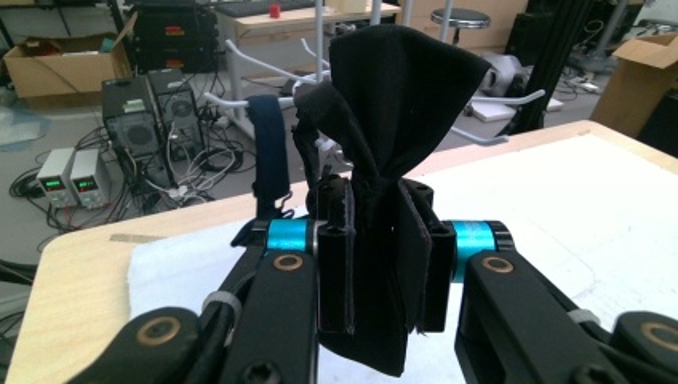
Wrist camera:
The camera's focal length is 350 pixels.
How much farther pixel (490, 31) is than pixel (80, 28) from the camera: 2.6 ft.
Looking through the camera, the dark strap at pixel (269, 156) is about 0.7 ft away.
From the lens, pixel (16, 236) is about 4.2 ft away.
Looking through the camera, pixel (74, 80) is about 6.4 ft away.
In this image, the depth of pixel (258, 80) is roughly 8.1 ft.
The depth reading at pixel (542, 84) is 4.6 ft.
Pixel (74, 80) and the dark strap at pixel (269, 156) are 7.7 ft apart.
